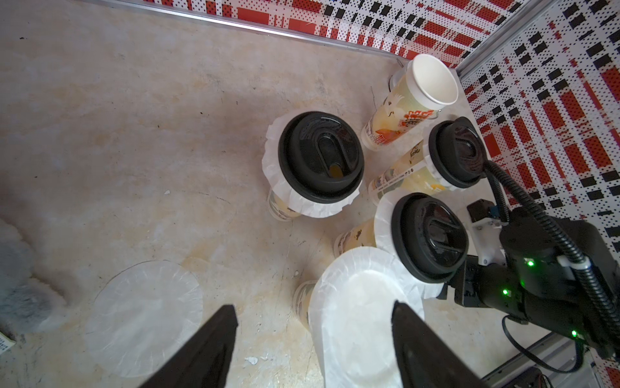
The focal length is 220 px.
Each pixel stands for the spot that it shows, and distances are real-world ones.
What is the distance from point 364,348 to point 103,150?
1.301 ft

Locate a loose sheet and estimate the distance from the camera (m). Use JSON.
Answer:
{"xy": [144, 315], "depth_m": 0.267}

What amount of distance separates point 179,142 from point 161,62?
14.4 cm

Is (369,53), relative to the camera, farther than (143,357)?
Yes

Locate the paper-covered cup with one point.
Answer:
[303,299]

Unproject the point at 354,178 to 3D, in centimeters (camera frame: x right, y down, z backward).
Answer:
(4.2, -1.2, -21.9)

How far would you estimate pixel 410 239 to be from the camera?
20.7cm

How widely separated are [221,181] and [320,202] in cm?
21.3

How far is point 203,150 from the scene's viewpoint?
1.148 ft

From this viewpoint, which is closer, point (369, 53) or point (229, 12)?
point (229, 12)

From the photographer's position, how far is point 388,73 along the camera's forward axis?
575 millimetres

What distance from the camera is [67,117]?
0.984ft

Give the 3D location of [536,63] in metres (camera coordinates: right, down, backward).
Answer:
(0.599, -0.321, -0.584)

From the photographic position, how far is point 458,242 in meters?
0.23

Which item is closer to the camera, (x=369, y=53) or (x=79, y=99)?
(x=79, y=99)

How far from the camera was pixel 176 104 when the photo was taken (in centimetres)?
35.7

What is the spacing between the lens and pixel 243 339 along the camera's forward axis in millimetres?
295

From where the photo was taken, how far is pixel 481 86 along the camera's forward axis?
2.322 ft

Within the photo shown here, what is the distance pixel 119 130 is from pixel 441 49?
825 mm
